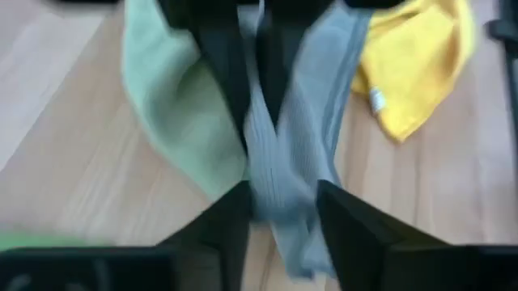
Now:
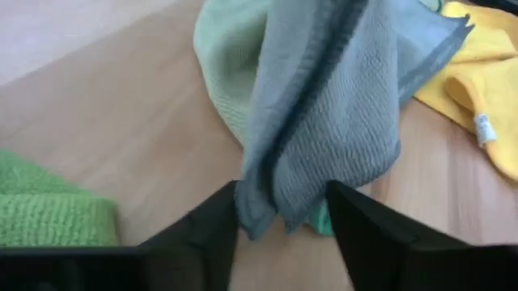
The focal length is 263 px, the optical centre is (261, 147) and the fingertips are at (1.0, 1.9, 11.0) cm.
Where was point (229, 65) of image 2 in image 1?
[161, 105]
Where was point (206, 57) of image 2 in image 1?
[141, 108]
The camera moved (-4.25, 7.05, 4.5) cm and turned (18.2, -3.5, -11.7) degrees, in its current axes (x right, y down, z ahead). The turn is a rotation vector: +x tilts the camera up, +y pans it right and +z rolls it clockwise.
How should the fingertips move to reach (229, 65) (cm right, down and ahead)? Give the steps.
Same point in image 1: (161, 105)
Lens distortion: small
Without the rotation = (161, 105) rotated by (-18.2, 3.5, 11.7) degrees = (182, 171)
Shift in y = 171 − 65 = 106 px
Pixels from centre = 171 − 147 = 24 px
Depth = (focal length × move down − pixels from centre × move ahead) / shift = (263 × 7.05 − 24 × 4.5) / 106 = (1854.15 − 108) / 106 = 1746.15 / 106 = 16.5 cm
Right of the camera = (x − centre x) × depth / focal length = (229 − 261) × 16.5 / 263 = -2.0 cm
Down from the camera = (y − centre y) × depth / focal length = (65 − 147) × 16.5 / 263 = -5.1 cm
Offset = (right, down, depth) − fingertips = (-2.0, -5.1, 16.5) − (1.0, 1.9, 11.0) = (-3.0, -7.0, 5.5) cm
Is that point where the fingertips would close? no
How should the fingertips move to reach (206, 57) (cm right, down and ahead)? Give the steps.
Same point in image 1: (141, 108)
Lens distortion: small
Without the rotation = (141, 108) rotated by (-18.2, 3.5, 11.7) degrees = (163, 170)
Shift in y = 170 − 57 = 113 px
Pixels from centre = 170 − 147 = 23 px
Depth = (focal length × move down − pixels from centre × move ahead) / shift = (263 × 7.05 − 23 × 4.5) / 113 = (1854.15 − 103.5) / 113 = 1750.65 / 113 = 15.5 cm
Right of the camera = (x − centre x) × depth / focal length = (206 − 261) × 15.5 / 263 = -3.2 cm
Down from the camera = (y − centre y) × depth / focal length = (57 − 147) × 15.5 / 263 = -5.3 cm
Offset = (right, down, depth) − fingertips = (-3.2, -5.3, 15.5) − (1.0, 1.9, 11.0) = (-4.2, -7.2, 4.5) cm
Is that point where the fingertips would close? no
